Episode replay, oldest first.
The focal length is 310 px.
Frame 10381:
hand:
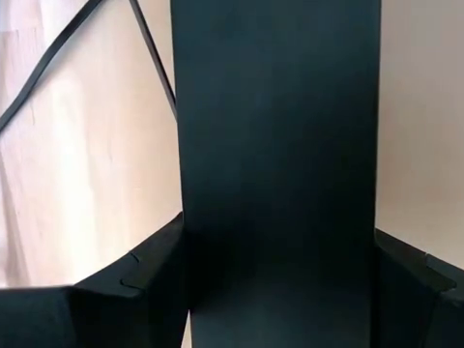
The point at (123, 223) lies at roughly 7 in from the camera.
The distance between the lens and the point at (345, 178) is 3 in.
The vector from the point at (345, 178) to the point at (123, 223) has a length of 5 in.
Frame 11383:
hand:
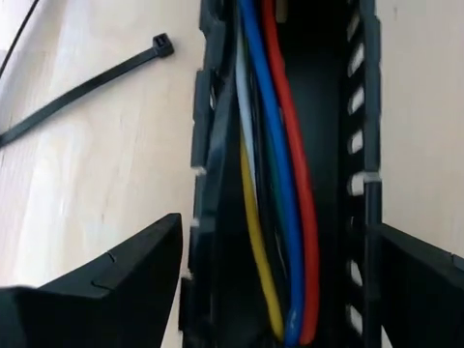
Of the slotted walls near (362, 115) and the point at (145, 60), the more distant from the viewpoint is the point at (145, 60).
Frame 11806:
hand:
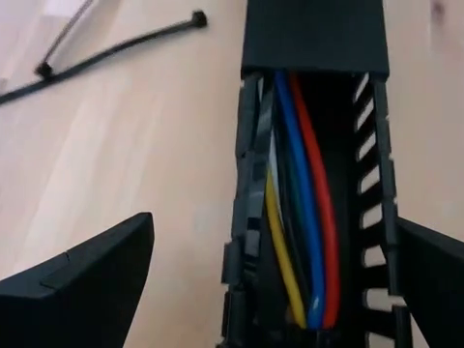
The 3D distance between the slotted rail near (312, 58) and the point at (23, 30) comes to 7 in.
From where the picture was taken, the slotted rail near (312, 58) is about 4 in away.
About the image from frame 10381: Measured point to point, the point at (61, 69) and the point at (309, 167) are 6 in apart.
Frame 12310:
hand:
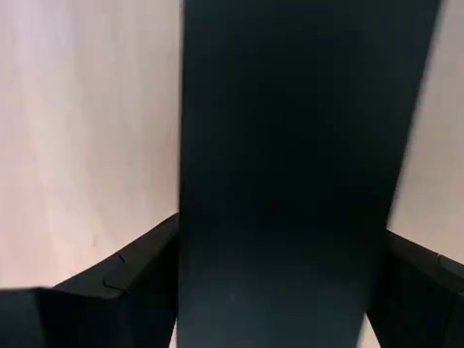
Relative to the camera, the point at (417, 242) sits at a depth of 5 in.
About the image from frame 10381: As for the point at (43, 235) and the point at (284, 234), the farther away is the point at (43, 235).
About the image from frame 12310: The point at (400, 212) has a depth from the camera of 5 in.
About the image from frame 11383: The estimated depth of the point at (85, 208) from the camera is 5 in.
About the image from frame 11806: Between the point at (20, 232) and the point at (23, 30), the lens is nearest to the point at (20, 232).
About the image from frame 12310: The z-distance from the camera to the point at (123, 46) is 4 in.
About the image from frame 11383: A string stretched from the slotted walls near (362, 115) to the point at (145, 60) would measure 4 in.
